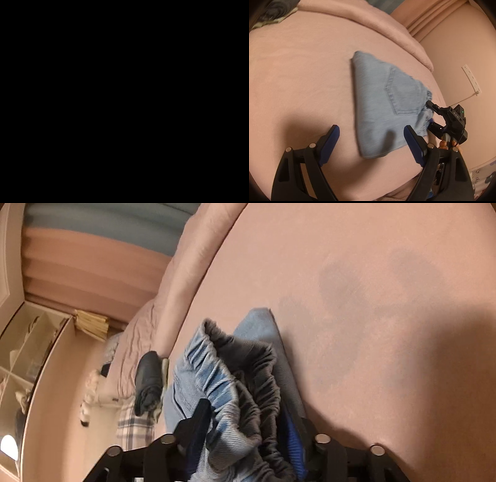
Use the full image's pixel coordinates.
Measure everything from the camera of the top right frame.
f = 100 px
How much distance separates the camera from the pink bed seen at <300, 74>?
~11.6 centimeters
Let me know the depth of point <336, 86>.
~15.5 centimeters
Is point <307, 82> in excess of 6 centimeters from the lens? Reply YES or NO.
YES
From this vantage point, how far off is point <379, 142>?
~12.8 centimeters
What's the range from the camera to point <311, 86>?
~12.3 centimeters
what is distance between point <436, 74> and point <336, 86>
~126.2 centimeters
